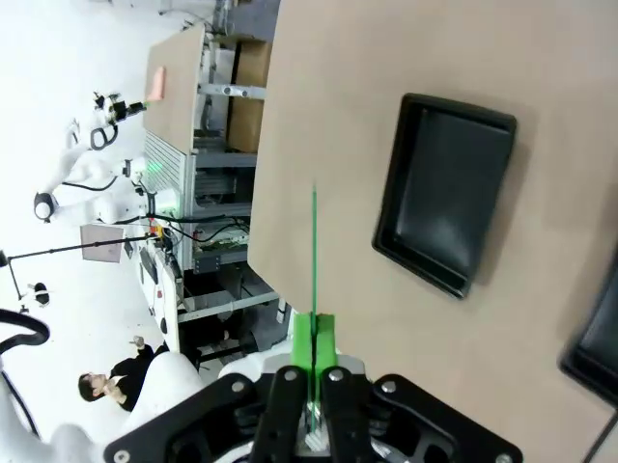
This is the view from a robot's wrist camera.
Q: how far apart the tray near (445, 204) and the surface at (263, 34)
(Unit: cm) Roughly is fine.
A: 224
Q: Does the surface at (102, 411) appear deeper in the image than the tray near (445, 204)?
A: Yes.
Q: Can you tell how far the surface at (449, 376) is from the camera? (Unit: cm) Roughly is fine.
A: 37
